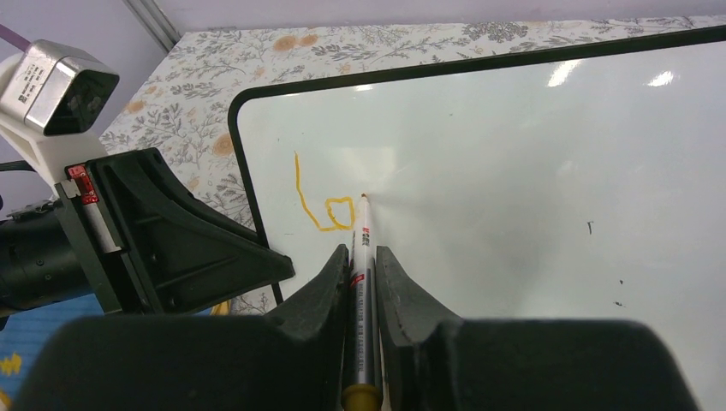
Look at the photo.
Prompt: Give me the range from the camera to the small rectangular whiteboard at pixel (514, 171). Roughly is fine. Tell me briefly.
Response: Depth: 192 mm.

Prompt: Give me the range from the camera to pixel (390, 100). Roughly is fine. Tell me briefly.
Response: Depth: 188 mm.

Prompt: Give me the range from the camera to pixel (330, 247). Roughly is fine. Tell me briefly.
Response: Depth: 227 mm.

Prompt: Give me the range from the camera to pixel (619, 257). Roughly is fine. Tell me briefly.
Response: Depth: 200 mm.

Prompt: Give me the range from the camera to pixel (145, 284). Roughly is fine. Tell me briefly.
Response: Depth: 207 mm.

